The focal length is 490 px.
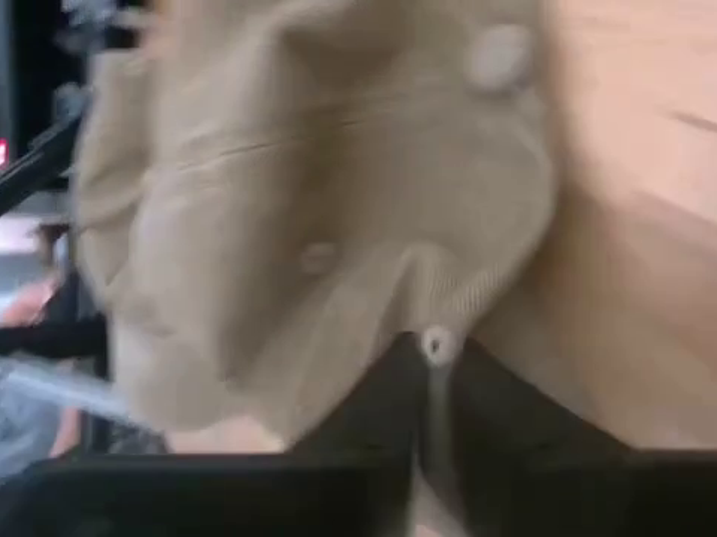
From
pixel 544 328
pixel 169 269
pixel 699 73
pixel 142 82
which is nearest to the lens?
pixel 699 73

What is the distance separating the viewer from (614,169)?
10.3cm

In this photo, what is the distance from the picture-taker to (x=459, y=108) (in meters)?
0.119

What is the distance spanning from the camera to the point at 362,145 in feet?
0.430

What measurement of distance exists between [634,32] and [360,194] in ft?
0.238

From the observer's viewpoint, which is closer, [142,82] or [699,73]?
[699,73]

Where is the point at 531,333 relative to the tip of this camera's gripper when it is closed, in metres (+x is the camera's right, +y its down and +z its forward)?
(0.025, -0.003, 0.008)

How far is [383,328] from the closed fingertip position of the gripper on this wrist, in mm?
13

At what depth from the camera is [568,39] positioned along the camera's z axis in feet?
0.359

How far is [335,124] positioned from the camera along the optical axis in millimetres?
131

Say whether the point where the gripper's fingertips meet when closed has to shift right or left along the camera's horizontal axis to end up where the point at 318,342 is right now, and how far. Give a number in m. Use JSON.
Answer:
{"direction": "left", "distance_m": 0.027}

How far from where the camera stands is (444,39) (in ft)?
0.394

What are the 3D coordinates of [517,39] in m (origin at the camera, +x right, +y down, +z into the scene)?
(0.037, -0.053, 0.110)

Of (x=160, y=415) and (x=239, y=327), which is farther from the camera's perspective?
(x=160, y=415)

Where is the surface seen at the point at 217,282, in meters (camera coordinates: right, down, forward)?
(-0.037, 0.004, 0.129)

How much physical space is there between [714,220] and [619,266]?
0.067 ft

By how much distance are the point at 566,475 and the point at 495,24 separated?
10.4 cm

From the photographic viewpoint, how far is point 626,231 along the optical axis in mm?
102

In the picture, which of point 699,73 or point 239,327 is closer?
point 699,73

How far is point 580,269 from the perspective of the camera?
0.110m

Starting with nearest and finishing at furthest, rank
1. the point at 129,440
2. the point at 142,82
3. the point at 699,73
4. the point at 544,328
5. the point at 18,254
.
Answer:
the point at 699,73, the point at 544,328, the point at 142,82, the point at 129,440, the point at 18,254

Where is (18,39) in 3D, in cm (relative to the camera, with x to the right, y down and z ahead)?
(-44.3, -30.0, 65.6)

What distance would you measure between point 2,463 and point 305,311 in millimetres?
1410

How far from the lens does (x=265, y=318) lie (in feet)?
0.433

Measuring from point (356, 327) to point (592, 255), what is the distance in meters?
0.058

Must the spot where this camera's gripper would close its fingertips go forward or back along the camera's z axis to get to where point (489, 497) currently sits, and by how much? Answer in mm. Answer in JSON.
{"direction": "back", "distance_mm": 31}

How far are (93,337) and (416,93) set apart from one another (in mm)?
485
